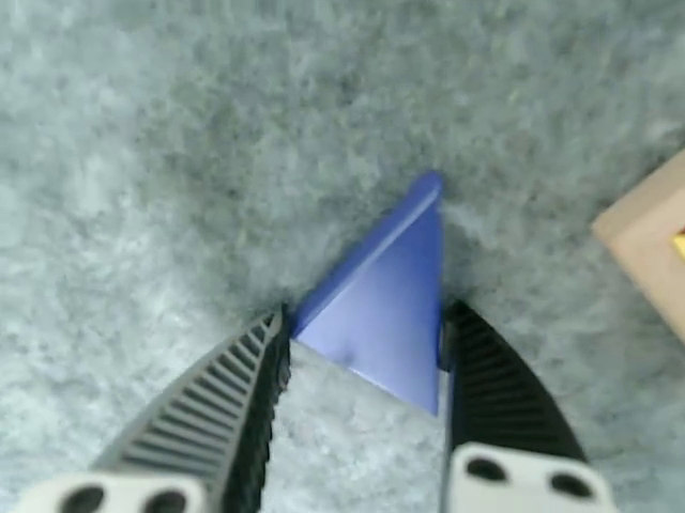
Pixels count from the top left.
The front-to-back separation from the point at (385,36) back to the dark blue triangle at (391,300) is 0.9 in.
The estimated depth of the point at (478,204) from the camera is 4.2 in.
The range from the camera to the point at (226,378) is 3.8 in.
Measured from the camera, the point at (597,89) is 3.7 in away.
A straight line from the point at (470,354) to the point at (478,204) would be 1.3 in long.
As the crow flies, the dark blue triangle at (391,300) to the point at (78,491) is 2.7 in.
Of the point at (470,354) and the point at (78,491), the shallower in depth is the point at (78,491).
